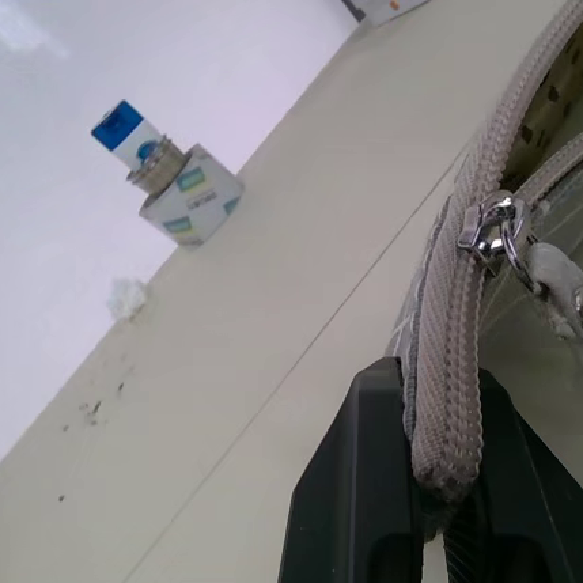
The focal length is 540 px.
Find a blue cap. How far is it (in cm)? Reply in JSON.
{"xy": [124, 118], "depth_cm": 48.2}
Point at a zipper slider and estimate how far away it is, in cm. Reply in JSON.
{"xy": [498, 237], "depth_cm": 7.2}
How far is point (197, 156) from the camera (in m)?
0.519
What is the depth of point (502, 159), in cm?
7.8
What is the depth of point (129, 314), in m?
0.549
